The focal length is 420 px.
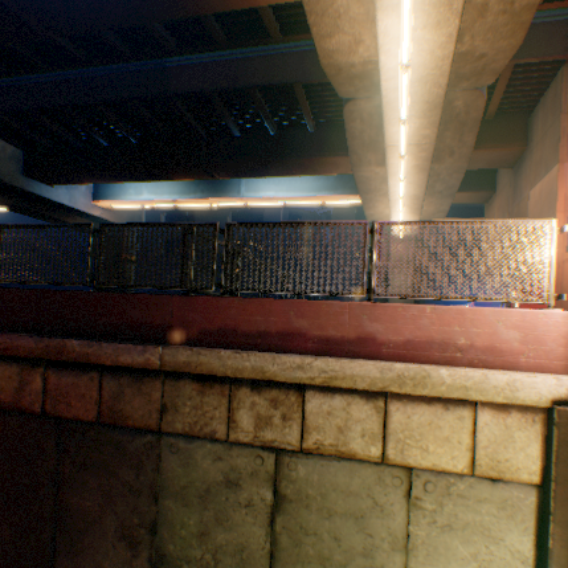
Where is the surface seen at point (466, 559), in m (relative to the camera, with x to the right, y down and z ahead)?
(2.52, 3.80, 5.60)

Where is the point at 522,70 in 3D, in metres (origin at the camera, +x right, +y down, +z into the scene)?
(8.09, -7.16, 14.99)

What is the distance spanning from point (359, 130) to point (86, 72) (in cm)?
1175

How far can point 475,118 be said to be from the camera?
46.5 feet

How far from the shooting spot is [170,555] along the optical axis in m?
6.71

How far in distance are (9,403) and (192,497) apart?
13.1 ft

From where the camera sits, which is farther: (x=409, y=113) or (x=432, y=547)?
(x=409, y=113)

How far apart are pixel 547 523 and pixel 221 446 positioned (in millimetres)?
4587

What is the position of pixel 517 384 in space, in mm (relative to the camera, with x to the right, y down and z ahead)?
(3049, 1336, 5486)

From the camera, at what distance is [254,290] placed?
7.02 m

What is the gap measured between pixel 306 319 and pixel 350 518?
3.02 m

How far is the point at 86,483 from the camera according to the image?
722cm

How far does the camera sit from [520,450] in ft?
18.2

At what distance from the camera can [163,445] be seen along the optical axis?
691 centimetres

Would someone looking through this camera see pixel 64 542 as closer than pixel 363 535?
No

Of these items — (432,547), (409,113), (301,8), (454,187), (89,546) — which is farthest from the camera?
(454,187)

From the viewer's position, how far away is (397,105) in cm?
1113

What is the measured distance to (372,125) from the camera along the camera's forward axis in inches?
592

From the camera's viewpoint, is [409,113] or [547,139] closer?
[409,113]

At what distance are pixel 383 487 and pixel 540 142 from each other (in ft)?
46.1

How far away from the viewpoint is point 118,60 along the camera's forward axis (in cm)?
1502

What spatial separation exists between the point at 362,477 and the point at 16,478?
20.9 ft

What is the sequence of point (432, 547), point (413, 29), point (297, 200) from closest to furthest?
point (432, 547) → point (413, 29) → point (297, 200)
